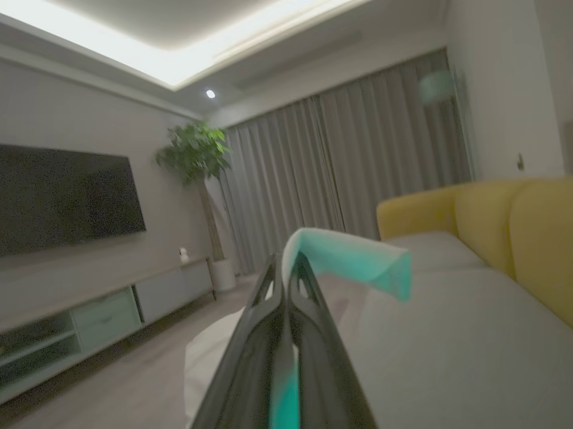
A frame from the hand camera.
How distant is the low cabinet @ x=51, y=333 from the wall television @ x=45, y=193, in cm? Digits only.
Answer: 95.7
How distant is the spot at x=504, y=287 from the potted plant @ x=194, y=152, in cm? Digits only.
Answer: 302.6
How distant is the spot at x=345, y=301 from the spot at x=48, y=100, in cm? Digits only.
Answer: 278.9
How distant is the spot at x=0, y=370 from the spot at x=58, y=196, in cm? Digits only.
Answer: 117.1
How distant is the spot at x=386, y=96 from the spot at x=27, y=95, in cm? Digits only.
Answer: 327.4
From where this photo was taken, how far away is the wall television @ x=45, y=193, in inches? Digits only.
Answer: 79.1
